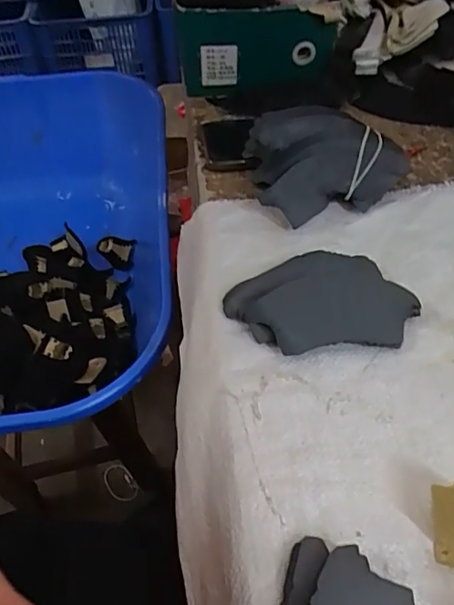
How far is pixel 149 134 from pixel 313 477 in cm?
62.6

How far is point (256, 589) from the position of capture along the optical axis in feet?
0.910

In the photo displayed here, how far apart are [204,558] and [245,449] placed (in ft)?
0.235

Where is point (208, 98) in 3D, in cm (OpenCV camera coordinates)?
(-2.3, -24.5, 61.2)

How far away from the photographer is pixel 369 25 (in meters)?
0.644

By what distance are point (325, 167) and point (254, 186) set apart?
73 millimetres

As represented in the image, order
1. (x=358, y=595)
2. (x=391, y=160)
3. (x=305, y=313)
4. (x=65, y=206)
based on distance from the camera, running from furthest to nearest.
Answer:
(x=65, y=206) > (x=391, y=160) > (x=305, y=313) > (x=358, y=595)

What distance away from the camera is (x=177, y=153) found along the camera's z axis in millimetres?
1145

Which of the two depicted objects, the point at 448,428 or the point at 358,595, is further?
the point at 448,428

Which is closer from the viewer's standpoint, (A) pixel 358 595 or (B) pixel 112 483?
(A) pixel 358 595

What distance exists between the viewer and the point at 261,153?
1.625 ft

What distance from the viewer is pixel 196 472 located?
0.345 m

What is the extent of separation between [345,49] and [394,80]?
87 mm

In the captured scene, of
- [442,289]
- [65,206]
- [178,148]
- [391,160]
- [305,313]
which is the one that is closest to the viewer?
[305,313]

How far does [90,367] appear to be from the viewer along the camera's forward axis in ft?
1.842

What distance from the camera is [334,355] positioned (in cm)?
36.8

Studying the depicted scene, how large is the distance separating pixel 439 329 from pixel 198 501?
8.51 inches

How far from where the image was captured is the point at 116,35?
5.702 ft

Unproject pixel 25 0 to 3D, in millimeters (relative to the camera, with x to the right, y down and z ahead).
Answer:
(-638, -959, 1609)

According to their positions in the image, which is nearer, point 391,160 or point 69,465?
point 391,160

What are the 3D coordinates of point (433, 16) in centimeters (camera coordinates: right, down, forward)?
(23.8, -32.9, 59.2)

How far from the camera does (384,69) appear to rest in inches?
23.58

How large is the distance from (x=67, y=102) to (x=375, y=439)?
28.85 inches
